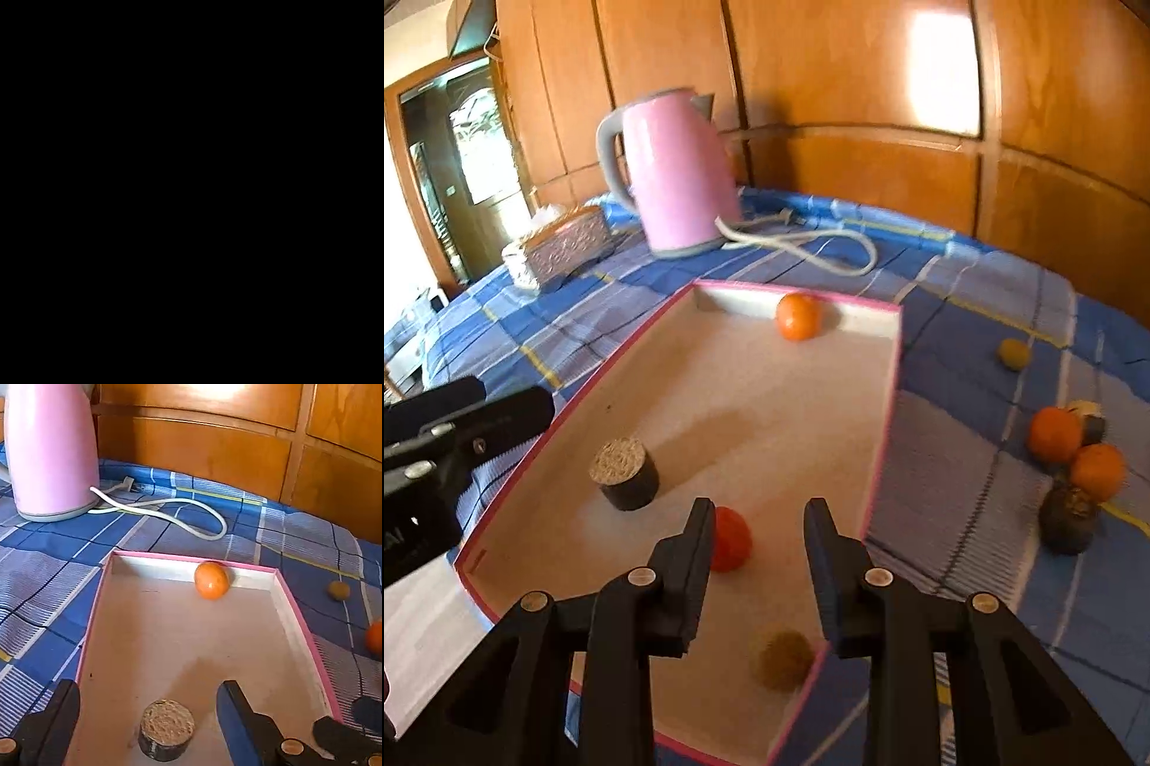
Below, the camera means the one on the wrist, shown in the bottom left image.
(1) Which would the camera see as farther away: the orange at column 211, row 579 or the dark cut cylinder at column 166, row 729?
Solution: the orange
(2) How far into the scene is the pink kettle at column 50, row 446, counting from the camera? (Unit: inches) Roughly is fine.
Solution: 15 in
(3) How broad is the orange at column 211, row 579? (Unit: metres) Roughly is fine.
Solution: 0.04 m
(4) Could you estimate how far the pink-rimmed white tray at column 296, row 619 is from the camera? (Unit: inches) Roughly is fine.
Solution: 11 in
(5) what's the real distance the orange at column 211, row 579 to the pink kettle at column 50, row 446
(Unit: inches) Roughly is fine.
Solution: 12 in
